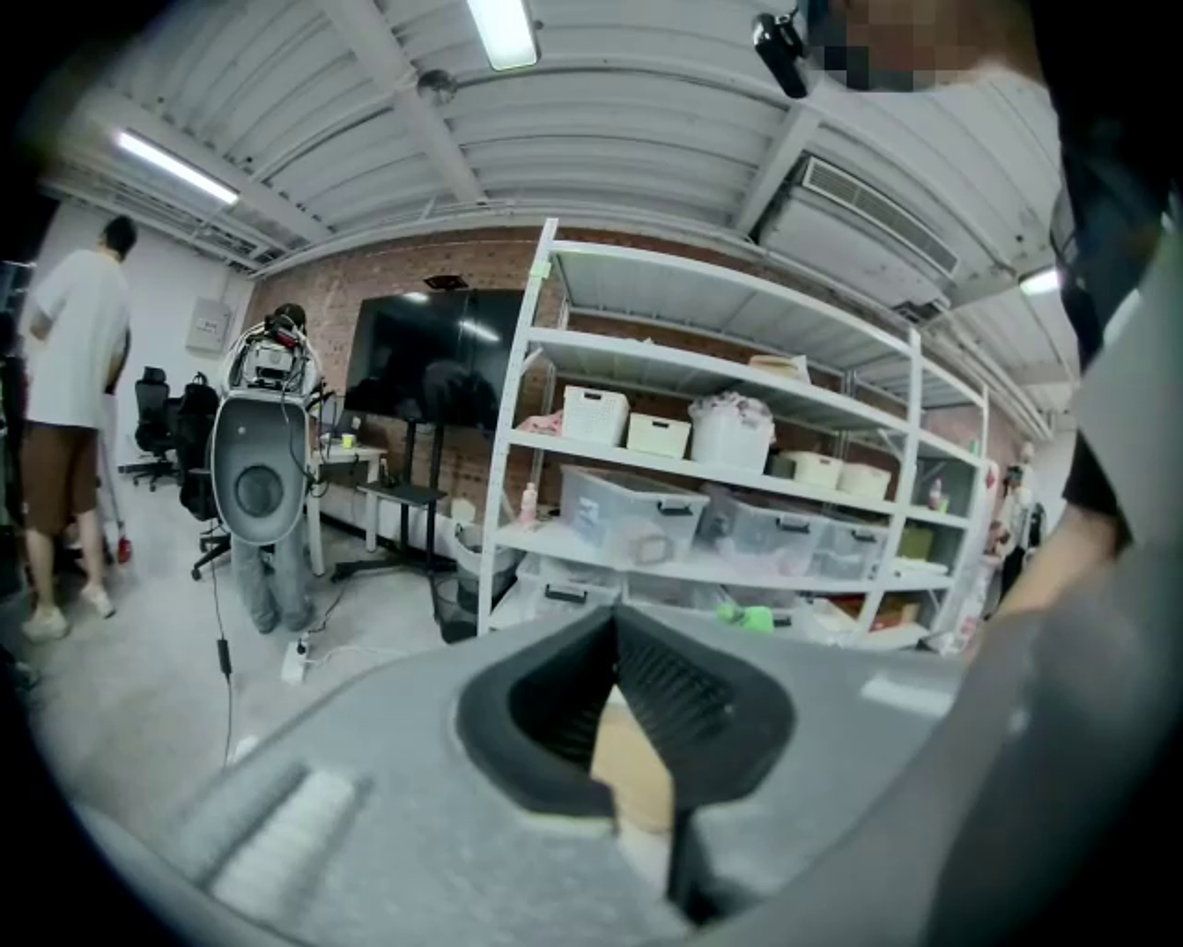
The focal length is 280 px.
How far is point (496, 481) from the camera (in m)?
1.053
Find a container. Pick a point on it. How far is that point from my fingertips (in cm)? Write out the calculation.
Where the fingertips would meet: pixel (623, 601), depth ≈ 11.0 cm
Container: pixel (594, 415), depth ≈ 109.4 cm
Ahead = object depth - fingertip depth = 109.4 - 11.0 = 98.4 cm
Right of the fingertips ≈ -4.6 cm
Down from the fingertips ≈ -28.4 cm
Total distance = sqrt(ahead^2 + right^2 + down^2) = sqrt(98.4^2 + (-4.6)^2 + (-28.4)^2) = 102.5 cm
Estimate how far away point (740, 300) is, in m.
1.112
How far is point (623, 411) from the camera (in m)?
1.118
